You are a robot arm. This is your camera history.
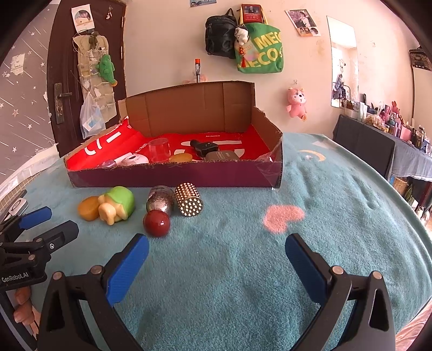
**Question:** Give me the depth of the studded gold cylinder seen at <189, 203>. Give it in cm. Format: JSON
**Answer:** {"answer_cm": 16.4}

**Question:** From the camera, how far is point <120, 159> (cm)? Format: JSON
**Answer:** {"answer_cm": 27.5}

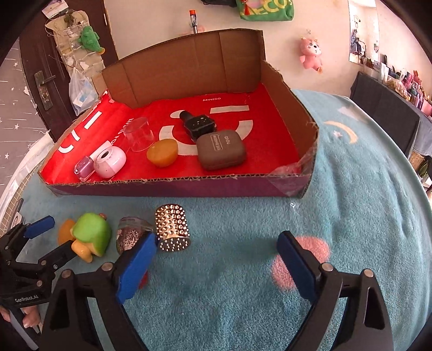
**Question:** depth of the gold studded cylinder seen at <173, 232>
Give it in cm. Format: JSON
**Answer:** {"answer_cm": 11.1}

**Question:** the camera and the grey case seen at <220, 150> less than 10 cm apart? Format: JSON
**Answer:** {"answer": false}

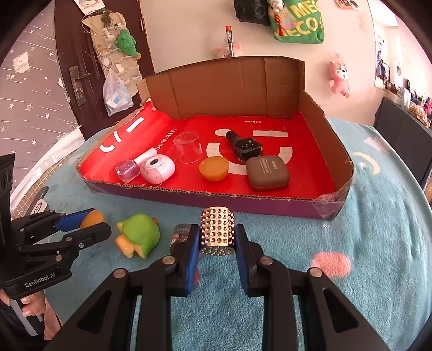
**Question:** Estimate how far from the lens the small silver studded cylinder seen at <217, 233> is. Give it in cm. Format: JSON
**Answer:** {"answer_cm": 10.9}

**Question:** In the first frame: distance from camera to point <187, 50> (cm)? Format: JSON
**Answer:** {"answer_cm": 92.6}

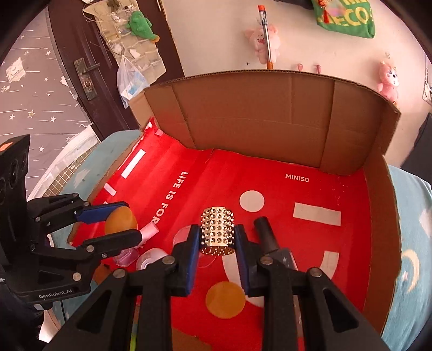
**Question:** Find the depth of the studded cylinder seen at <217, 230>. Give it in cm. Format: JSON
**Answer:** {"answer_cm": 11.0}

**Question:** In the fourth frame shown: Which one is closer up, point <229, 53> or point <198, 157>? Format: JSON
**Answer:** {"answer": "point <198, 157>"}

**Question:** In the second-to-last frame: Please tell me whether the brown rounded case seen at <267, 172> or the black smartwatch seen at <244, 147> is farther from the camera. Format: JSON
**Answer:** {"answer": "black smartwatch"}

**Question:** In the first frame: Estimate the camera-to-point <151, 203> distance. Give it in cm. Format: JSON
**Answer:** {"answer_cm": 15.7}

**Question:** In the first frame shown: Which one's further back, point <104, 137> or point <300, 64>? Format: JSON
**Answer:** {"answer": "point <300, 64>"}

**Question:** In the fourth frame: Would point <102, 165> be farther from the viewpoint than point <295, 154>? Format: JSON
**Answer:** {"answer": true}

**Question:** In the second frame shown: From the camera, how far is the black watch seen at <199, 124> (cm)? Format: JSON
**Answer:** {"answer_cm": 19.2}

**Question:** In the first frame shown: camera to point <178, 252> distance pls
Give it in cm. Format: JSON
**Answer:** {"answer_cm": 13.3}

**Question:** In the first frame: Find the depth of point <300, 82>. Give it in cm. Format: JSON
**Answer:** {"answer_cm": 95.0}

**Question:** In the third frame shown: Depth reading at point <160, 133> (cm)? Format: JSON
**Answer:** {"answer_cm": 34.2}

